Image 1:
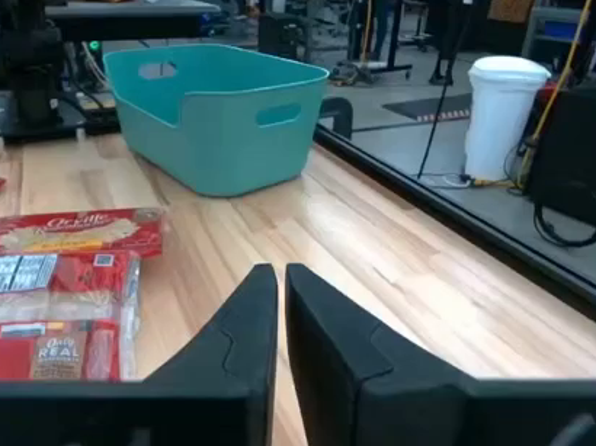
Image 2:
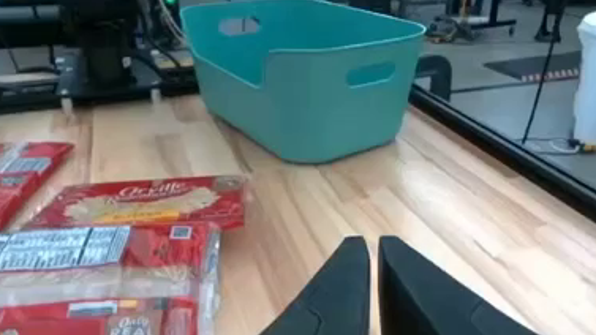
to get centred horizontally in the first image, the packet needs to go right.
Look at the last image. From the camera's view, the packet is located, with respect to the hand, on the left.
